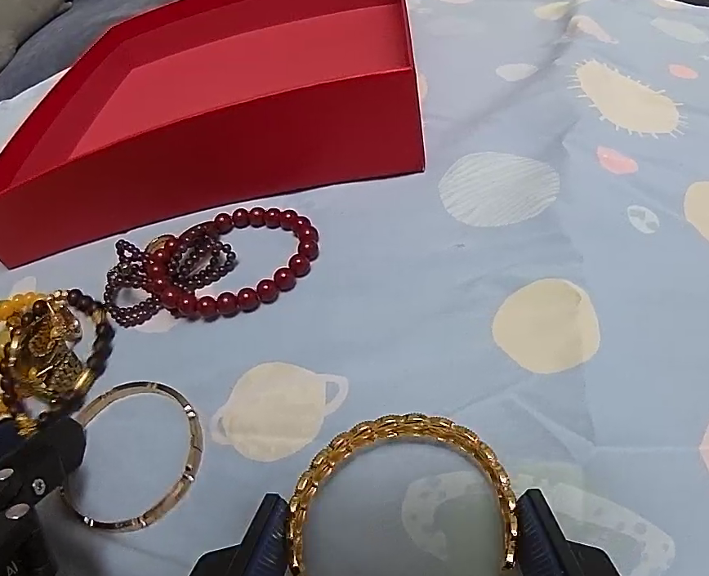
Checking the surface at column 695, row 515 against the red open box at column 236, row 157, the farther from the camera turns out to be the red open box at column 236, row 157.
The distance separating the surface at column 520, row 0 and the red open box at column 236, row 157 is roughly 29 cm.
The surface at column 520, row 0 appears at a camera distance of 35 cm.
When the surface at column 350, row 172 and the surface at column 149, row 559 are compared by distance to the camera, the closer is the surface at column 149, row 559.
In this image, the depth of the surface at column 315, row 46 is roughly 33 cm.
A straight line from the surface at column 350, row 172 to the surface at column 348, row 399 would be 10 cm long.
